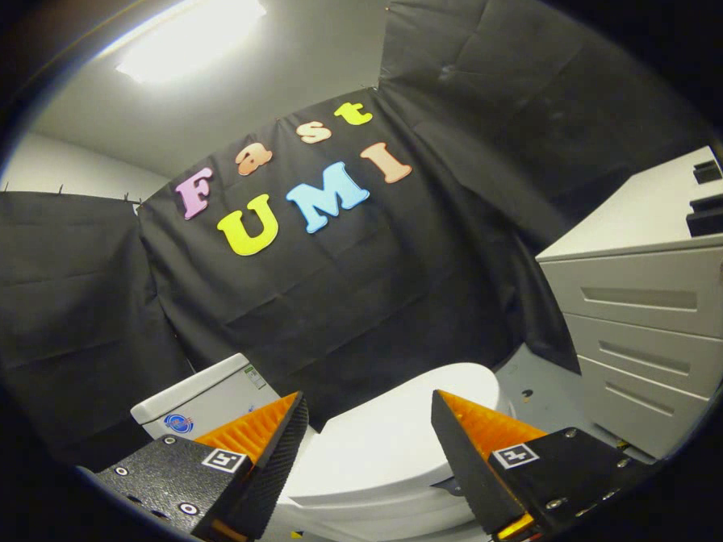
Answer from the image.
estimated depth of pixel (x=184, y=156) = 165.8 centimeters
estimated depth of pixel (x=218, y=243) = 123.2 centimeters
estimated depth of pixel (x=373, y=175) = 125.3 centimeters
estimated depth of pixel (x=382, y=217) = 123.6 centimeters
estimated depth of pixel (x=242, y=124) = 167.8 centimeters
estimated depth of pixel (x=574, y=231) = 36.9 centimeters
